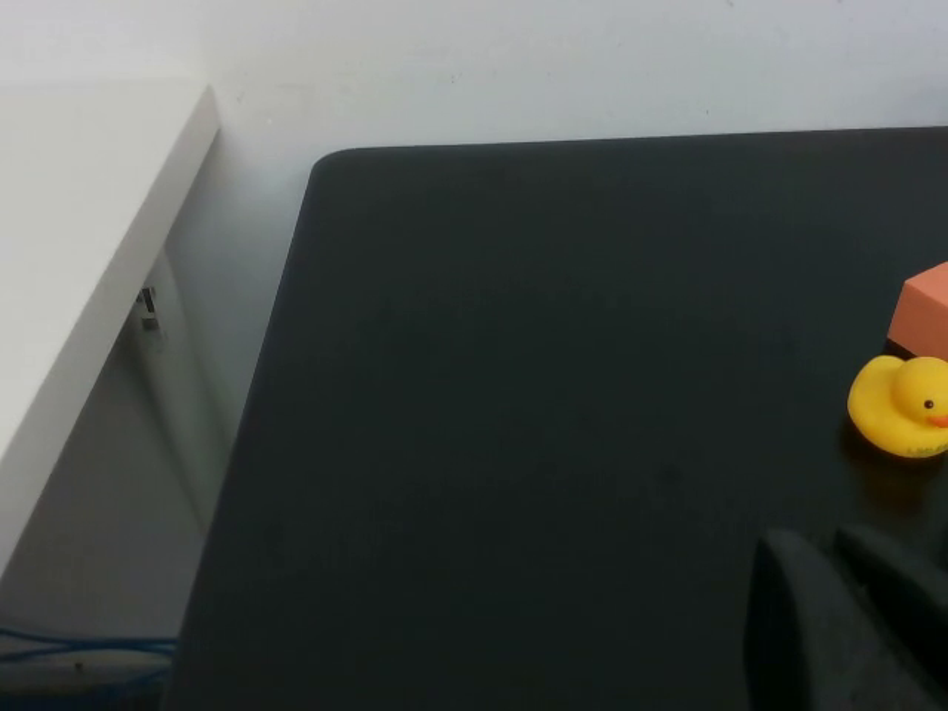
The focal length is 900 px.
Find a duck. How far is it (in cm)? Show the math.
Position in the image: (899, 403)
Edges: (897, 357), (897, 455)
Apparent span = 455 - 357 = 98 px
Actual span: about 5.0 cm
Depth = focal length * actual span / apparent span = 900 * 5.0 / 98 = 45.9 cm
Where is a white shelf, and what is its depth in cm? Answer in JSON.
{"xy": [76, 252], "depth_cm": 53.1}
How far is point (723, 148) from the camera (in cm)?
68.8
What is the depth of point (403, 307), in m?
0.541
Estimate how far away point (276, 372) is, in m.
0.497
